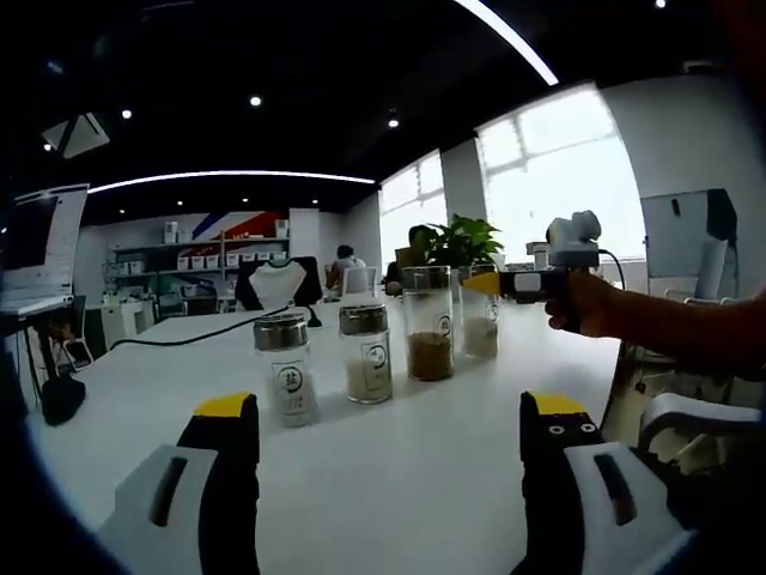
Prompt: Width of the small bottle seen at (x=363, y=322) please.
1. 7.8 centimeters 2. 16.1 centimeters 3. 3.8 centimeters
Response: 3. 3.8 centimeters

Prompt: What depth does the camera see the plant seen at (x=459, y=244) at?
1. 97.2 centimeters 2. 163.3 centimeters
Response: 1. 97.2 centimeters

